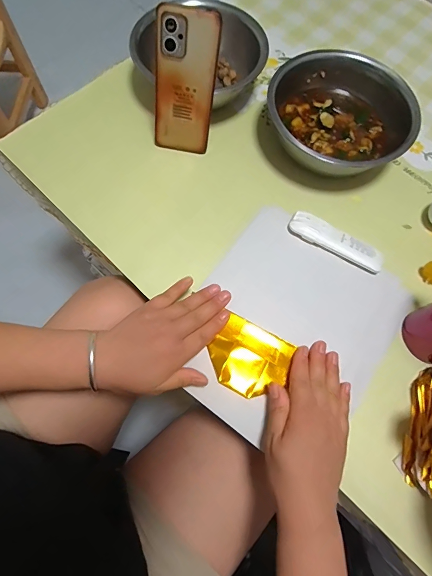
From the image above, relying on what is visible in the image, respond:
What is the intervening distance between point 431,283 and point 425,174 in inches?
7.04

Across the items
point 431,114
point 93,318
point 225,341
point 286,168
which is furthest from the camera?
point 431,114

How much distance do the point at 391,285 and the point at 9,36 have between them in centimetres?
118.1

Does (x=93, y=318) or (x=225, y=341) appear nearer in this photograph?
(x=225, y=341)

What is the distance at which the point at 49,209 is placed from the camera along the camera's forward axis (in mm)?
499

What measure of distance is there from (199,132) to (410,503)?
1.661 ft

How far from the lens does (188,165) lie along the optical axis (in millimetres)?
500

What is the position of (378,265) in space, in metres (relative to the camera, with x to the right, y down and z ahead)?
(0.205, -0.029, 0.441)

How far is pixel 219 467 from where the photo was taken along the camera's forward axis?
420 mm

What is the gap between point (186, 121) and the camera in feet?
1.537

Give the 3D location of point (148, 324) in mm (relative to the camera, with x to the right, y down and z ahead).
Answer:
(-71, 38, 361)

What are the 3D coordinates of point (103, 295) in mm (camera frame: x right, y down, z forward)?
(-151, 9, 458)

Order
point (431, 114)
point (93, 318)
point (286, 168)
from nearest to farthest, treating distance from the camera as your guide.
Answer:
1. point (93, 318)
2. point (286, 168)
3. point (431, 114)

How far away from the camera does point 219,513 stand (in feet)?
1.324

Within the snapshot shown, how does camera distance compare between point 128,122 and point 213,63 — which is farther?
point 128,122

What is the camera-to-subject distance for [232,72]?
21.70 inches

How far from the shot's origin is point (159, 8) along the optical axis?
1.252 feet

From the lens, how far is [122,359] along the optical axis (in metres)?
0.347

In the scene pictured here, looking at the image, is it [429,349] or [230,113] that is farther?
[230,113]

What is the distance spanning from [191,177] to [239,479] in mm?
401

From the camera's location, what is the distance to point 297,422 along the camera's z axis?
0.332m

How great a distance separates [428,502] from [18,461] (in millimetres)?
421

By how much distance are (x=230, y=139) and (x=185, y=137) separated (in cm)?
7.3
